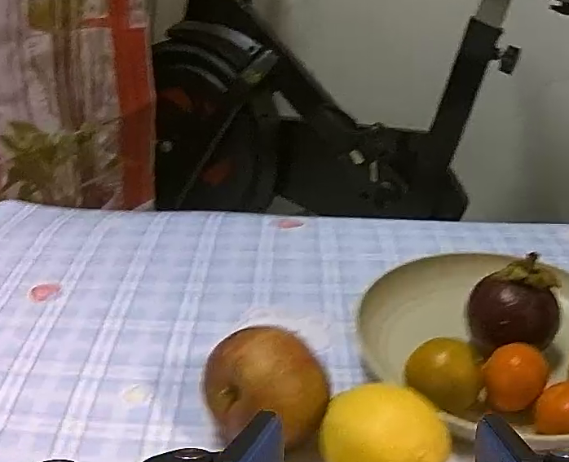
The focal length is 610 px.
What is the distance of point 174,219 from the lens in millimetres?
555

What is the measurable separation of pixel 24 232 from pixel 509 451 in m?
0.517

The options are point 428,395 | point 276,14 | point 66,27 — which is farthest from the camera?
point 276,14

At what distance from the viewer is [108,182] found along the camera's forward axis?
3.791 ft

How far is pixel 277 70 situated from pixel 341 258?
2.582 ft

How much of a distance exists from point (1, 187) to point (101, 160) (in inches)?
9.22

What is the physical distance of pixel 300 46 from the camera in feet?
4.728

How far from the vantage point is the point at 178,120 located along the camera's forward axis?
1311mm

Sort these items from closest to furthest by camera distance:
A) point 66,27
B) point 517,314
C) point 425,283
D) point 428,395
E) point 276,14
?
point 428,395, point 517,314, point 425,283, point 66,27, point 276,14

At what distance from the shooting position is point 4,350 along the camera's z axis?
0.377 metres

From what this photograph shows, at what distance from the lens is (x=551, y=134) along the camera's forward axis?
1262 millimetres

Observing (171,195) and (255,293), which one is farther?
(171,195)

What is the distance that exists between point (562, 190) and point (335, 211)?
53.3 cm

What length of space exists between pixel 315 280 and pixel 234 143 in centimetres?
86.4

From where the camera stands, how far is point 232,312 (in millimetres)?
417

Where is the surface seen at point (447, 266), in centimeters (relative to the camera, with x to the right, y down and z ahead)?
(11.7, 2.5, 43.1)

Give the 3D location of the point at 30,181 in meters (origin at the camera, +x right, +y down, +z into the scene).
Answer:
(-0.440, -0.091, 0.992)

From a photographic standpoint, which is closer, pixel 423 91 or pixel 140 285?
pixel 140 285

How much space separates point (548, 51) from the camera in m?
1.198

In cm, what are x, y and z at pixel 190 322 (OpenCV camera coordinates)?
(-6.4, 6.0, 40.7)

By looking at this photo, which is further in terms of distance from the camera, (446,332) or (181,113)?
(181,113)

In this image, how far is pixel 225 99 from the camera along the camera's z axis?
1.224m

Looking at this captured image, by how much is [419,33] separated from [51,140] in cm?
81.0
